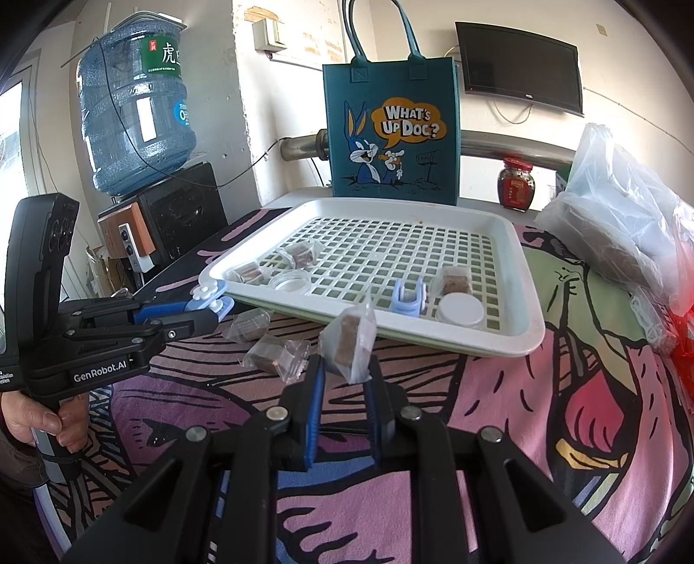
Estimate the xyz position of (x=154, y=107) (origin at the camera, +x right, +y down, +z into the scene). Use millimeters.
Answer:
(-358, -349, 312)

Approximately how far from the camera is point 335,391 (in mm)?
171

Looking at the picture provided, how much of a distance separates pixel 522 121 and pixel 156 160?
1661 millimetres

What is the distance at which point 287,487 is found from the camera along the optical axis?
11.7 cm

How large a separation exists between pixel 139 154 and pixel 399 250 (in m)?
0.485

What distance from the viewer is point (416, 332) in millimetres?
159

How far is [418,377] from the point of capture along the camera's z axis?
0.173 metres

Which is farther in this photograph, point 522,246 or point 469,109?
point 469,109

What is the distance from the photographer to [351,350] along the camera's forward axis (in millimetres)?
105

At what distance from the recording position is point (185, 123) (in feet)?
1.305

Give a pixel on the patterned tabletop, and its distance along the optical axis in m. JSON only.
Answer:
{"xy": [520, 412], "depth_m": 0.133}

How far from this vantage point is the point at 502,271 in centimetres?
24.2

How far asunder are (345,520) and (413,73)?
22.69 inches

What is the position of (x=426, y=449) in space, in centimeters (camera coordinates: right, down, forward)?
(2.2, 4.2, 6.0)

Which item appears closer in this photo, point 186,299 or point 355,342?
point 355,342

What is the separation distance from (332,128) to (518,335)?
1.583 feet

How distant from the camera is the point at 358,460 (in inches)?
5.10

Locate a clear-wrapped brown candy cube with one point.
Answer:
(348, 342)

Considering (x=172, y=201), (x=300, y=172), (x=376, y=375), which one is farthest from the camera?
(x=300, y=172)
